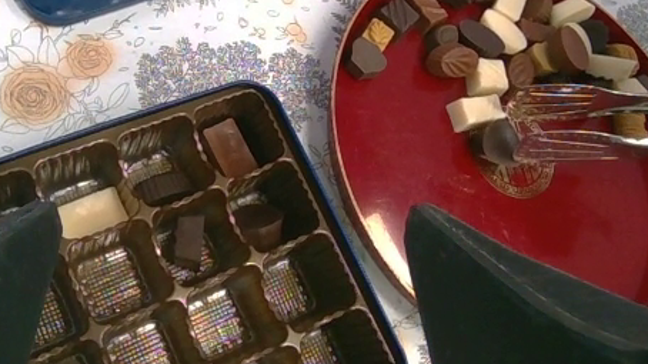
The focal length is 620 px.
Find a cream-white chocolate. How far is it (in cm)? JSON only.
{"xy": [471, 110], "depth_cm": 42.4}
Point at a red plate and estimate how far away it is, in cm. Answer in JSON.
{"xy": [605, 220], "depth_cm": 44.0}
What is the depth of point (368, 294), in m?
0.315
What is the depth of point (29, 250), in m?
0.128
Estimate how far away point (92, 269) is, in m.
0.329
